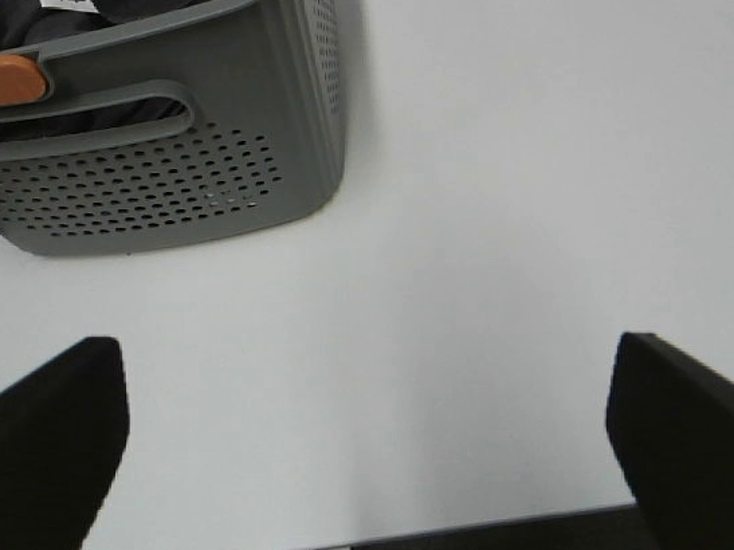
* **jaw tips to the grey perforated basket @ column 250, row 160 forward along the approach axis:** 25.6 centimeters.
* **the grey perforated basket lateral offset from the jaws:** 6.2 centimeters to the left.
